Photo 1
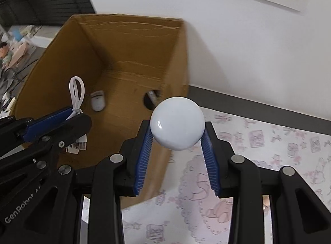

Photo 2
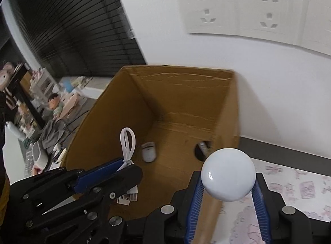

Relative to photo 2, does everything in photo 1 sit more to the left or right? Left
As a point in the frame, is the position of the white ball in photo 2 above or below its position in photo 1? Below
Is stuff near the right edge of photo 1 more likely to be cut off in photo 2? Yes
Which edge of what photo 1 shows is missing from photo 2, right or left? Right
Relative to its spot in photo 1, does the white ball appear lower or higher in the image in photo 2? Lower
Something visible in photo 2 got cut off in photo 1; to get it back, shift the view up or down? Up
